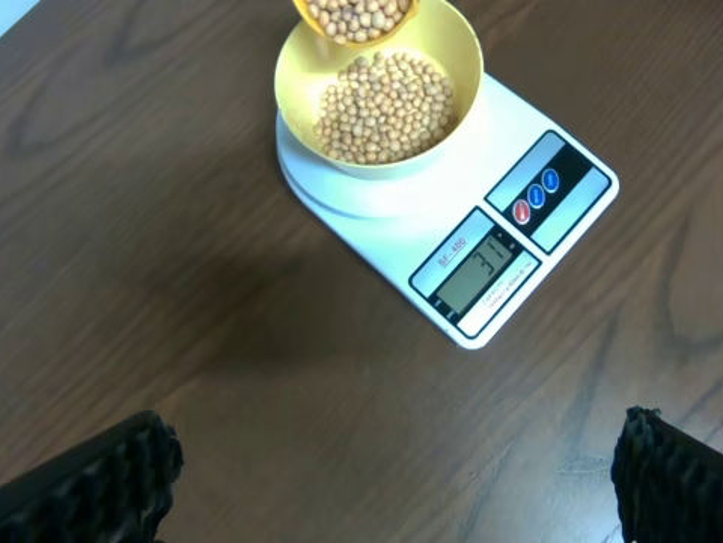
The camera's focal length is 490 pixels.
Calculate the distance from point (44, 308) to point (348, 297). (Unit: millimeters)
approx. 224 millimeters
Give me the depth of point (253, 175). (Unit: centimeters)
approx. 36.9 centimeters
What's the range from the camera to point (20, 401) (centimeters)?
approx. 35.4 centimeters
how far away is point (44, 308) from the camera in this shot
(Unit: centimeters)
approx. 37.0 centimeters
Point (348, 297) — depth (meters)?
approx. 0.332 meters
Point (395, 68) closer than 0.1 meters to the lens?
nope
